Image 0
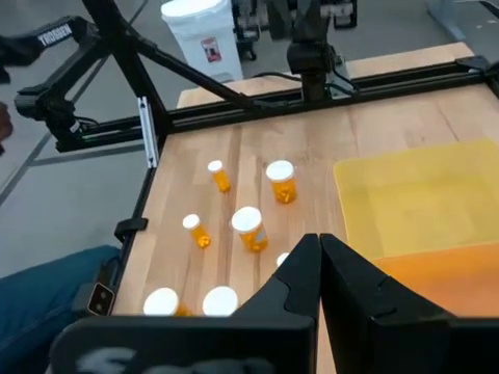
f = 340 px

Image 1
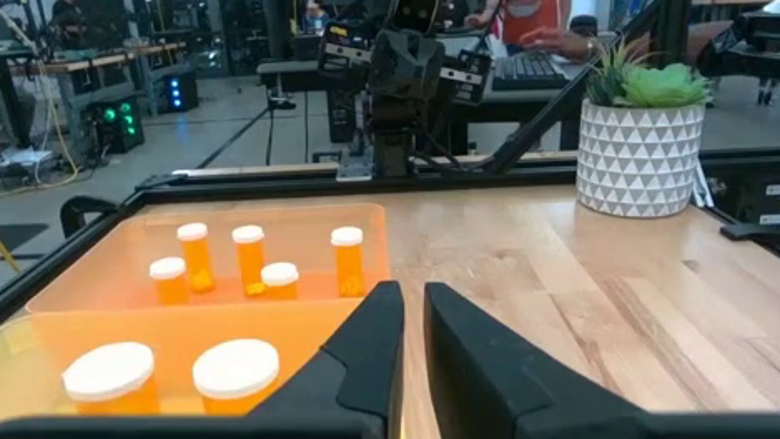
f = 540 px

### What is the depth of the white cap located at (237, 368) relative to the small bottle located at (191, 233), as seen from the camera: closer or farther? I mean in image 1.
Closer

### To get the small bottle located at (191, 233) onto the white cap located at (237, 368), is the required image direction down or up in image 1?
Down

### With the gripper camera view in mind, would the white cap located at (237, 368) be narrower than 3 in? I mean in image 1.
Yes

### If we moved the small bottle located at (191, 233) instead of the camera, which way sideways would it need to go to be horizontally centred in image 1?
Right

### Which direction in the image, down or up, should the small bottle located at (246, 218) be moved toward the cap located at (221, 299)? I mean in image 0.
Down

